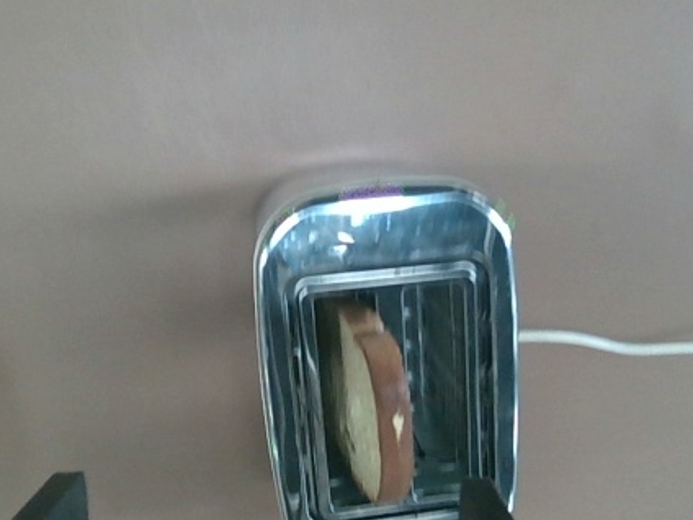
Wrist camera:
What's the distance from my viewpoint to the bread @ (x=371, y=403)? Report lengths in inches. A rough figure will do.
approx. 13 inches
What's the depth of the toaster @ (x=386, y=234) in this frame? Report lengths in inches. A rough figure will do.
approx. 14 inches
In the actual world, the surface at (x=623, y=432) is how far from the bread @ (x=371, y=403)? Report lengths in inches. A rough figure will do.
approx. 15 inches
Let me check the distance from the toaster @ (x=386, y=234) to the surface at (x=585, y=36). Report lengths in inches. A rough figure will do.
approx. 12 inches
Find which of the surface at (x=396, y=443) and the surface at (x=623, y=432) lies farther from the camera.
the surface at (x=623, y=432)
